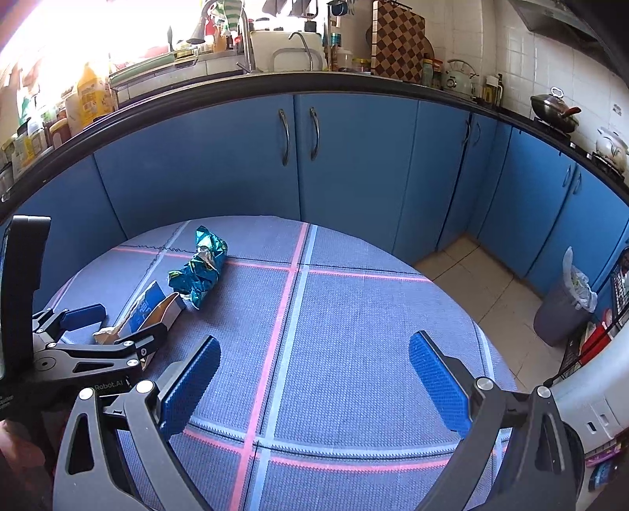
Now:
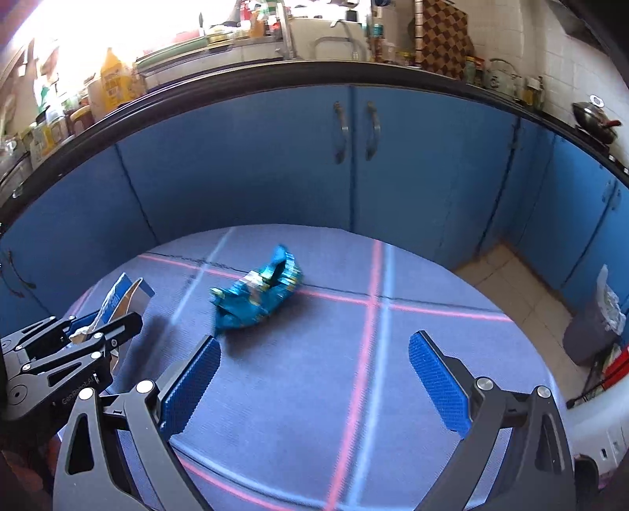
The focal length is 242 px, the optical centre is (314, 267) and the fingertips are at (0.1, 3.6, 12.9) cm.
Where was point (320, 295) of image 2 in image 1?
[250, 265]
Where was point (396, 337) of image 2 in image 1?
[312, 295]
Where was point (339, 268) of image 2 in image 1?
[268, 244]
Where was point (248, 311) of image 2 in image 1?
[199, 286]
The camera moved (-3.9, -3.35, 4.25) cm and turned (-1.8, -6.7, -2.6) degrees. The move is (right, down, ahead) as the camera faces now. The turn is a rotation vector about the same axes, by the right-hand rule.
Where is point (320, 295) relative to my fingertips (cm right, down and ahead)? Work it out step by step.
Same point in image 1: (250, 265)
Lens distortion: small
With the camera's turn undone = (250, 265) rotated by (1.8, 6.7, 2.6) degrees = (280, 255)
Shift in x = 280 - 320 = -40 px
Pixels from centre = 280 - 314 = -34 px
Depth = (focal length * move right - pixels from centre * move ahead) / shift = (242 * (-3.9) - (-34) * 4.25) / (-40) = (-943.8 - (-144.5)) / (-40) = -799.3 / (-40) = 20.0 cm
Right of the camera = (x - centre x) * depth / focal length = (320 - 314) * 20.0 / 242 = 0.5 cm
Down from the camera = (y - centre y) * depth / focal length = (295 - 267) * 20.0 / 242 = 2.3 cm
From the fingertips = (right, down, depth) - fingertips = (0.5, 2.3, 20.0) - (0.1, 3.6, 12.9) = (0.4, -1.3, 7.1) cm
Between the fingers? no
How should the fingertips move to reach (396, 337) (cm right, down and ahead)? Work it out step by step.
Same point in image 1: (312, 295)
Lens distortion: too large to triangulate
Depth: about 16.3 cm
Right of the camera: about 6.0 cm
Down from the camera: about 5.1 cm
From the fingertips = (right, down, depth) - fingertips = (6.0, 5.1, 16.3) - (0.1, 3.6, 12.9) = (5.9, 1.5, 3.4) cm
Between the fingers? no
